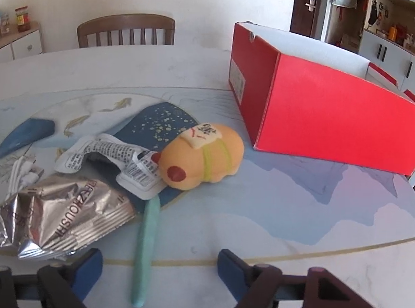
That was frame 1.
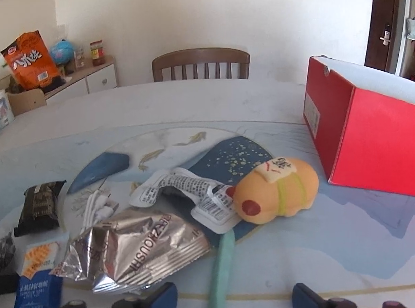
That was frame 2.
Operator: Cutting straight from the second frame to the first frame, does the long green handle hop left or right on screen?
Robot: left
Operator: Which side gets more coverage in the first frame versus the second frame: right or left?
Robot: right
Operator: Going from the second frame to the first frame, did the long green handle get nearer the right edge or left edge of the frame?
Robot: left edge
